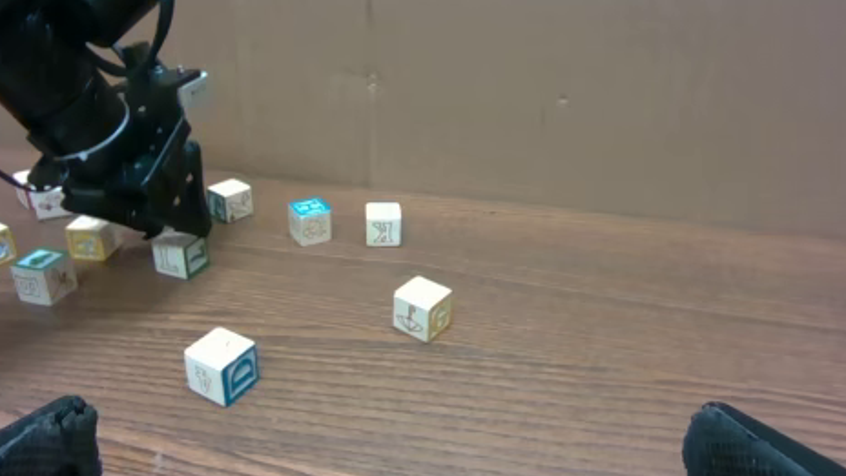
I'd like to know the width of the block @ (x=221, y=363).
4.4 centimeters.
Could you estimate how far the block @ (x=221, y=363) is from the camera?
33.9 centimeters.
